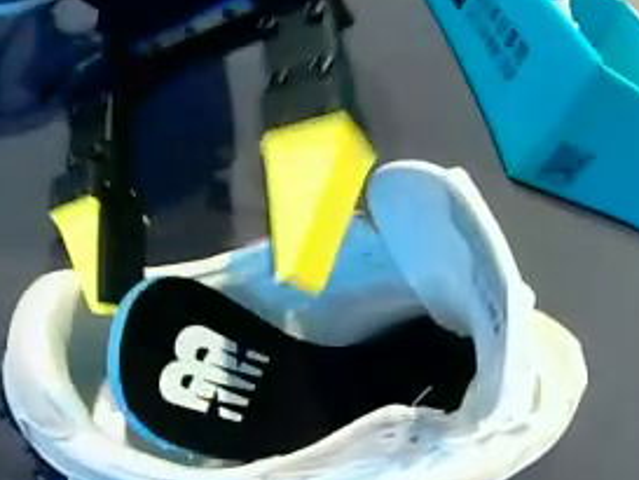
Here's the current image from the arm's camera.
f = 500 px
The 3D distance between point x=118, y=357 and point x=569, y=429 comes to 12 in.
Comparing how far point x=118, y=357 and point x=10, y=242 are from the camera, the farther is point x=10, y=242.
In the real scene, point x=312, y=457 and point x=265, y=247 are separated by 3 in, point to point.
The distance from the camera to point x=265, y=247 is 7 in.
The z-distance from the camera to point x=94, y=272 is 5 in.
